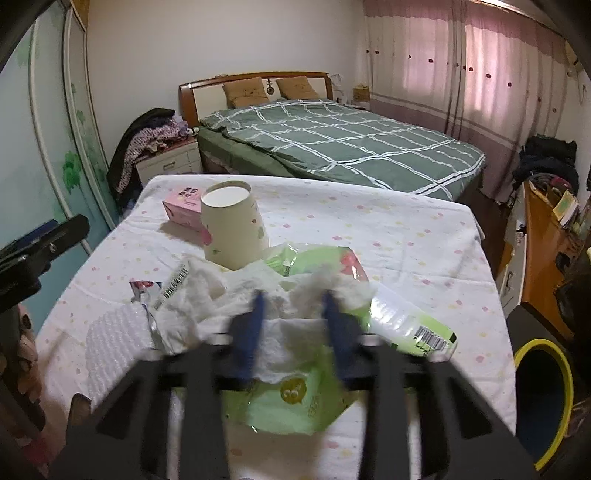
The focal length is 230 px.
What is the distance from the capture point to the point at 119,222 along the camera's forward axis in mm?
1514

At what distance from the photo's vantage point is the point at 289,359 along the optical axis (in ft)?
0.350

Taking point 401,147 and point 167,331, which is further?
point 401,147

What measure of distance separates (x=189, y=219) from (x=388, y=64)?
3391 mm

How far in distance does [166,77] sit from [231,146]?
1.227 meters

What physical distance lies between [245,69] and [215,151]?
122.9cm

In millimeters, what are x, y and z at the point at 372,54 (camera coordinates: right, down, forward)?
(1138, -2673, 2274)

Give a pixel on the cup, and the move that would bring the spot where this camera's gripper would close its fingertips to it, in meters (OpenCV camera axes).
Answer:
(235, 229), offset (-0.057, -0.048, 0.085)

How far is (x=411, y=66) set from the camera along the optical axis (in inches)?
77.65

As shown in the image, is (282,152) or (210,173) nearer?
(282,152)

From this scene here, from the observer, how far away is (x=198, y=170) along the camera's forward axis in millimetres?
1822

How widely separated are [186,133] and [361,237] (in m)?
2.013

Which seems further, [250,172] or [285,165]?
[250,172]

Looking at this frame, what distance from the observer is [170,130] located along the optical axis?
1.552 metres

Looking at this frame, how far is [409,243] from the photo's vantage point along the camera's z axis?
269 mm

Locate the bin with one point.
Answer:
(543,399)

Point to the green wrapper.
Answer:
(296, 399)

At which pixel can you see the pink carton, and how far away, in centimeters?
(181, 207), 28.8 centimeters

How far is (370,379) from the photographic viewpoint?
0.202 feet

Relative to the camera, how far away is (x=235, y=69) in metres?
1.823

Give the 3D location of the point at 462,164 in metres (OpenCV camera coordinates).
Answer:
(1.026, -0.468, 1.038)

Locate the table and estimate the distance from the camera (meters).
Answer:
(406, 236), 0.278 meters

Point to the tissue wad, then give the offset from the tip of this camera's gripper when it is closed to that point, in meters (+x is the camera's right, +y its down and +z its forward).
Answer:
[271,295], offset (-0.014, -0.005, -0.001)
